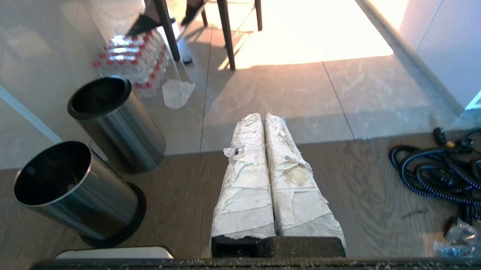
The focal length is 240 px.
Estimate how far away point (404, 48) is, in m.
1.272
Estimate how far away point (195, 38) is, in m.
1.542
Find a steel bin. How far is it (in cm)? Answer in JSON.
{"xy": [81, 204], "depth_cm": 60.3}
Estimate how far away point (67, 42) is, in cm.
97.3
